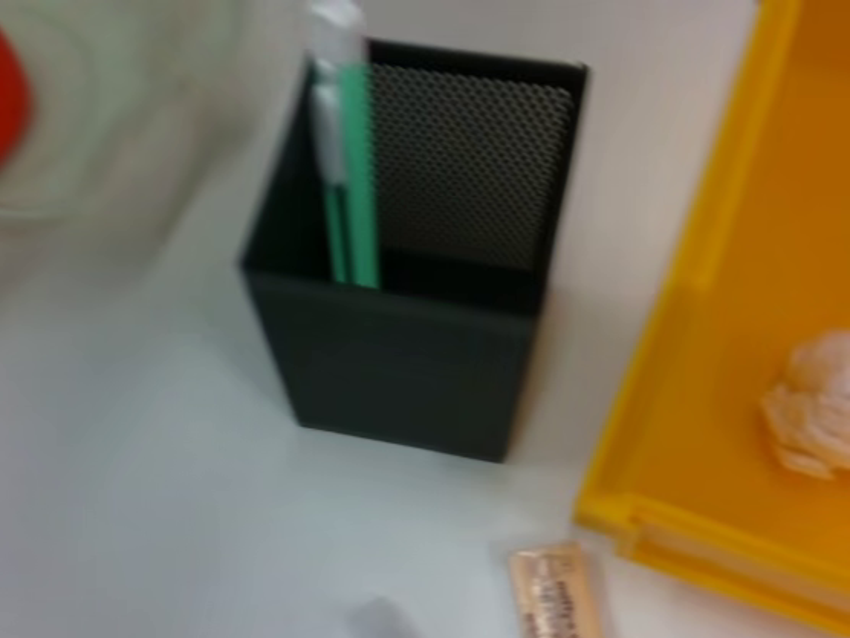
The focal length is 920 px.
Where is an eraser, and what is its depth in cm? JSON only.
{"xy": [555, 598], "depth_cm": 27.3}
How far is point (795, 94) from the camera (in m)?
0.35
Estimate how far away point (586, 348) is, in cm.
31.6
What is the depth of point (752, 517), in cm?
28.9
